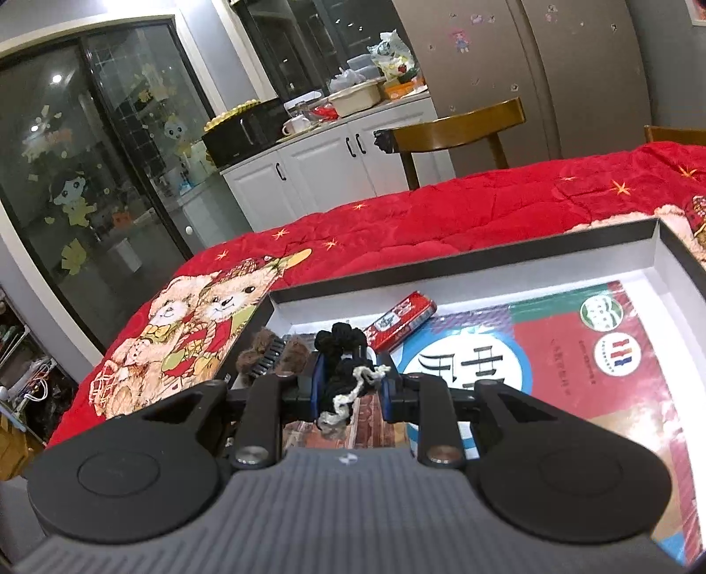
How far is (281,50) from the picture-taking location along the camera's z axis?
1779 mm

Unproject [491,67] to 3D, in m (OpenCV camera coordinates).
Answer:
(0.503, -0.751, 0.902)

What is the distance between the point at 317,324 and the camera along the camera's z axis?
269mm

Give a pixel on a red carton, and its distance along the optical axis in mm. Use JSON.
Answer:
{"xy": [399, 319], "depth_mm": 216}

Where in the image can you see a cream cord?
(359, 381)

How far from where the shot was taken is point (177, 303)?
459mm

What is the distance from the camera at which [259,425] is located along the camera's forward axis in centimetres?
6.7

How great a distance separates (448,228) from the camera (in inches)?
12.83

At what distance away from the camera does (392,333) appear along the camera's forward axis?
21.1cm

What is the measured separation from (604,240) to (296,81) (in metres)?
2.217

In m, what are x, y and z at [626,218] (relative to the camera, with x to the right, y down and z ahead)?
(0.250, -0.055, 0.213)

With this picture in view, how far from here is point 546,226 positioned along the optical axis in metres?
0.262

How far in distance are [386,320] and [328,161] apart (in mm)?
1616

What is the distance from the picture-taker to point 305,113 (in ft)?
5.693

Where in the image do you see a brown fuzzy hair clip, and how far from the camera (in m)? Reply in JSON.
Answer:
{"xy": [274, 355], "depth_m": 0.217}

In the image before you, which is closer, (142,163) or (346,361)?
(346,361)

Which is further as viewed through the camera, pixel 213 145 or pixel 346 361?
pixel 213 145

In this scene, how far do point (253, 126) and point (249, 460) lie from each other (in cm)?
193.4

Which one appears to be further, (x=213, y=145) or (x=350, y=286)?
(x=213, y=145)

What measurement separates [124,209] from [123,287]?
1.363 ft
